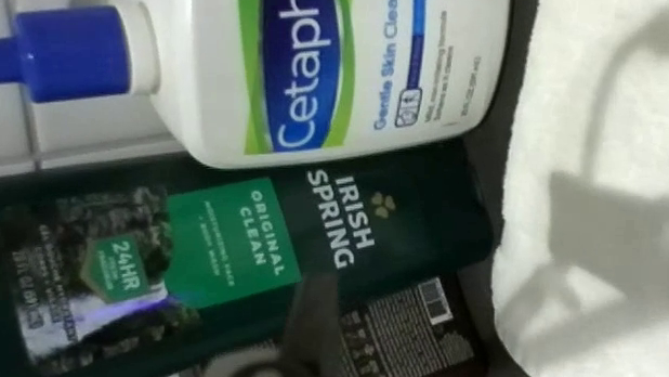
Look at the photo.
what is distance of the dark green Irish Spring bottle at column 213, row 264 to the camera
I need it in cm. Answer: 31 cm
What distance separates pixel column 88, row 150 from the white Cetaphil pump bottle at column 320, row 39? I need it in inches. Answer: 4 in
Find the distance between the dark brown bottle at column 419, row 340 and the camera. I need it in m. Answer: 0.38 m
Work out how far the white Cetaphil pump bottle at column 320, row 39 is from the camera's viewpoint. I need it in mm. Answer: 292 mm
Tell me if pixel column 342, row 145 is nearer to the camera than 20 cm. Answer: No
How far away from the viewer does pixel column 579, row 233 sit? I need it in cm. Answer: 29 cm
